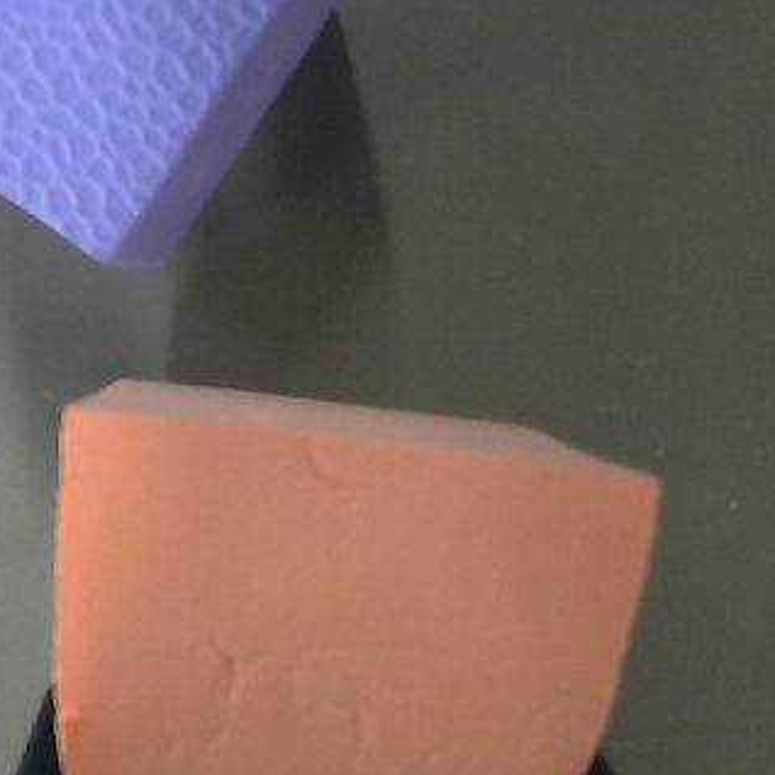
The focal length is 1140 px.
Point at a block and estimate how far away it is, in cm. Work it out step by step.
Position in the image: (342, 625)
Edges: (58, 663), (602, 729)
Apparent size = sqrt((602 - 58)^2 + (729 - 663)^2) = 548 px
Actual size: about 6.2 cm
Depth = focal length * actual size / apparent size = 1140 * 6.2 / 548 = 12.9 cm
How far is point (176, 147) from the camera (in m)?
0.15
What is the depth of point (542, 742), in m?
0.13
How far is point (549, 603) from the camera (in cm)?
12.4
